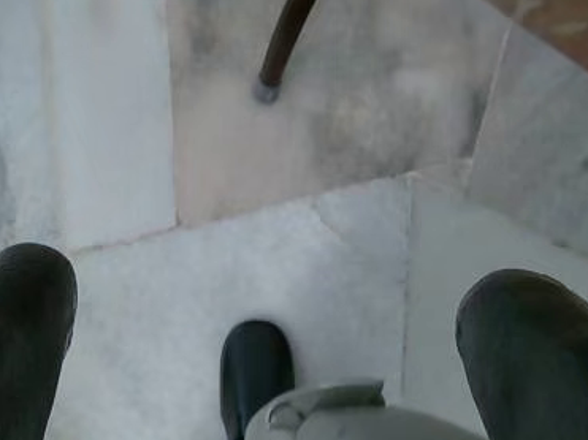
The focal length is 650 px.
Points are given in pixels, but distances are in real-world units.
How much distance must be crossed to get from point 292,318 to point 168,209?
161mm

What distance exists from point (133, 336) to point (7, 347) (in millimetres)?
560

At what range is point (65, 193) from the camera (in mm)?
613

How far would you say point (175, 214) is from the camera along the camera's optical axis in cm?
62.1

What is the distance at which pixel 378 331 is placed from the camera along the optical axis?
2.058 ft

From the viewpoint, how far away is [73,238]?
61.0cm

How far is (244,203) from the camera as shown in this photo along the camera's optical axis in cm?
62.7

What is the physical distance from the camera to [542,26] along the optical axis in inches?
15.45

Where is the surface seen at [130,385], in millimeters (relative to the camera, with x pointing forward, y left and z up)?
(604, 161, -163)

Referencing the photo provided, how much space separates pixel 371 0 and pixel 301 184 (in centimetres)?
19.4

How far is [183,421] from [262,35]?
38.8 centimetres

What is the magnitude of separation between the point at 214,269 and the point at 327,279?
11.0 centimetres

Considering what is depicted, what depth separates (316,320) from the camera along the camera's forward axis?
2.045 feet

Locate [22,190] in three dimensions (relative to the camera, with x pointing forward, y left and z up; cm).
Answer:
(61.0, 26.8, 2.9)

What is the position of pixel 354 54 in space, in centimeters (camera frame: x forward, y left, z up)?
(65.0, -5.7, 16.1)

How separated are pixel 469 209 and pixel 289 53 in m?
0.23

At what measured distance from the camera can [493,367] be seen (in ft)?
0.31

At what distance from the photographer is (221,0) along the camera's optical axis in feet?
2.11
